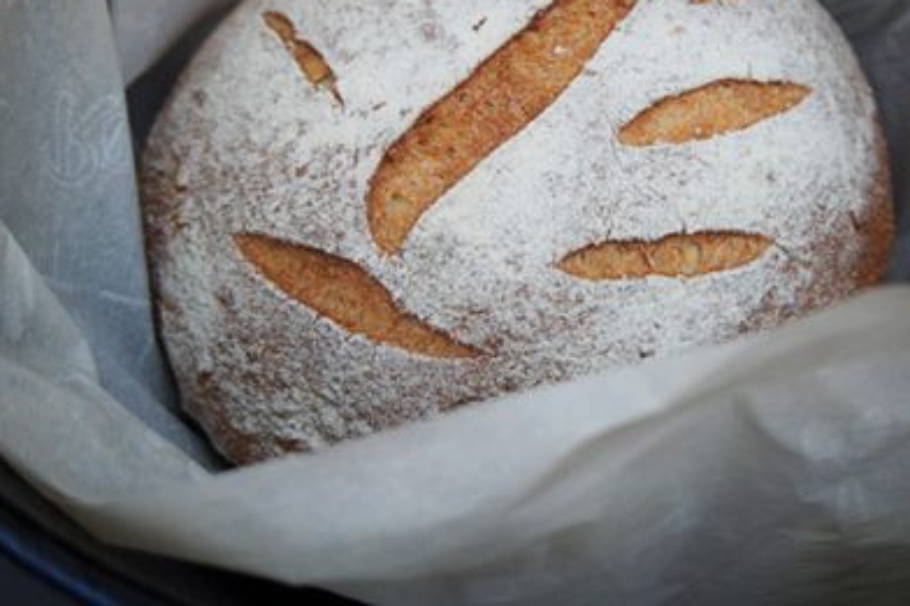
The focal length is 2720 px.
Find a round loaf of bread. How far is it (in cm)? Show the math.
Position in the image: (497, 161)
Endpoints: (149, 258), (853, 63)
Size in the image = √((853 - 149)² + (258 - 63)²) = 731 px
True size ≈ 20.0 cm
Distance from the camera = focal length · true size / size in the image = 2720 · 20.0 / 731 = 74.4 cm
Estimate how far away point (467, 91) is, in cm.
74.0
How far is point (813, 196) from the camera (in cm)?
75.1
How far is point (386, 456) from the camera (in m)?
0.620
